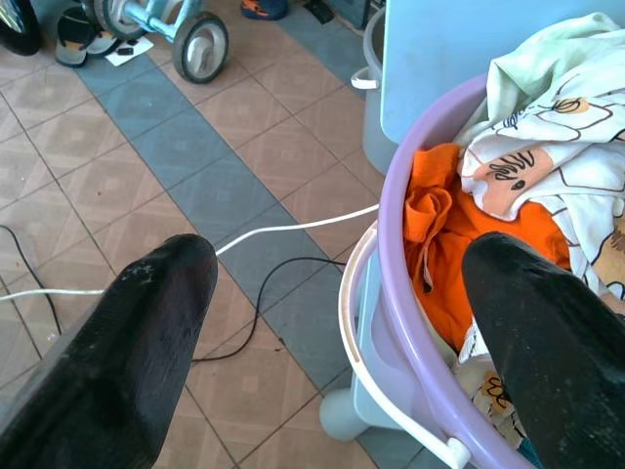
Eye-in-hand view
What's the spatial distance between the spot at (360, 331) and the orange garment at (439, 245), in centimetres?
8.7 centimetres
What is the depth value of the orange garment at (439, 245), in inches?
10.8 inches
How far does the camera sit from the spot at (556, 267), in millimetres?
78 millimetres
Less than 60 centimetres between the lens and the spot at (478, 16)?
yes
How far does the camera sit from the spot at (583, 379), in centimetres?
6.0 centimetres
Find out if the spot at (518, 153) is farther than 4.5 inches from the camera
yes
